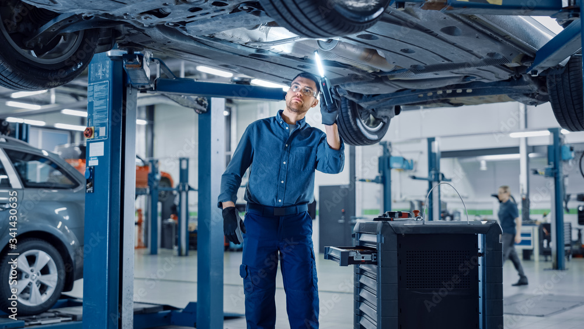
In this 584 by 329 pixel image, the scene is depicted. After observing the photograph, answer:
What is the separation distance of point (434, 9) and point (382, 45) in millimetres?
703

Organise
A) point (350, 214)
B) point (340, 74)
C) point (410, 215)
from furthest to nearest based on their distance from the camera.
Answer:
point (350, 214) → point (340, 74) → point (410, 215)

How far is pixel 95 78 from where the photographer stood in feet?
10.3

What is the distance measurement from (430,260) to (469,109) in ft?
40.3

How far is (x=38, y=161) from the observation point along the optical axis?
4.49 meters

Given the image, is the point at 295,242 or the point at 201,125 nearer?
the point at 295,242

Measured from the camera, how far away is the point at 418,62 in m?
3.34

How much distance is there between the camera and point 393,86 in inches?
156

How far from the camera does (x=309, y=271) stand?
8.16ft

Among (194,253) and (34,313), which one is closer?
(34,313)

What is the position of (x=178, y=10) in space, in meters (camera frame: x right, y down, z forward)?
(-0.50, -0.69, 2.34)

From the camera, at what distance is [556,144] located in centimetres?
943

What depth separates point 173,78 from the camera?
3.45 m

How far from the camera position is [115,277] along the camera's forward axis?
10.0 feet

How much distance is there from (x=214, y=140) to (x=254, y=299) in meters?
1.67

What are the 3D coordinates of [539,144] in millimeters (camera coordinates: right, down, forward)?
(6528, -538, 13789)

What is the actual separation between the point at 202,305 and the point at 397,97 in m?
2.27

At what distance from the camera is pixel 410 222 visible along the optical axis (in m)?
2.27

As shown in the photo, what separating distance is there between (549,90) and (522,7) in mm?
1669

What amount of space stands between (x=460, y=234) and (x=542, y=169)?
337 inches

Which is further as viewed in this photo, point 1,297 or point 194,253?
point 194,253

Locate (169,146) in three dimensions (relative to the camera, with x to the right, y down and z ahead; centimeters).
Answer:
(-388, -57, 1659)

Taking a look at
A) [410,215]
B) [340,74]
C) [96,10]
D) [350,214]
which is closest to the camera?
[96,10]
